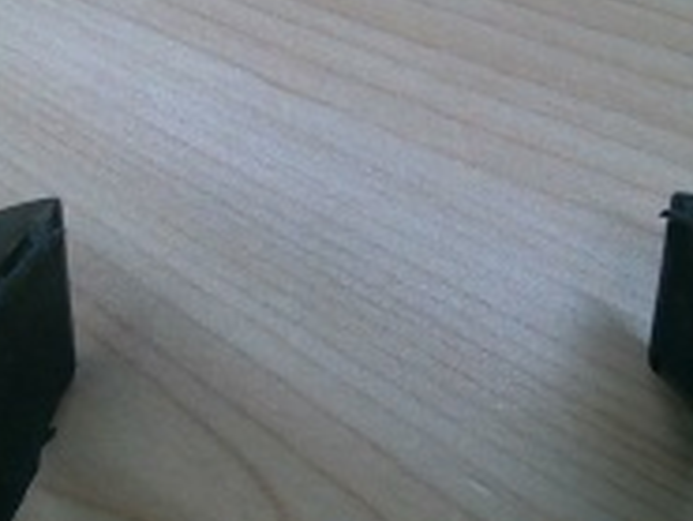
What's the depth to the point at [436, 504]? ~3.9 inches
Has the point at [526, 226] got more than 2.1 inches of space between it and the camera? yes
quick check: the point at [470, 73] or the point at [260, 376] closer to cam? the point at [260, 376]
What's the camera's distance to the point at [447, 320]? ~4.3 inches
How far is the point at [485, 185] from me, looking through this camera? ~4.7 inches
The point at [339, 417] is how far from the camera? ~4.1 inches
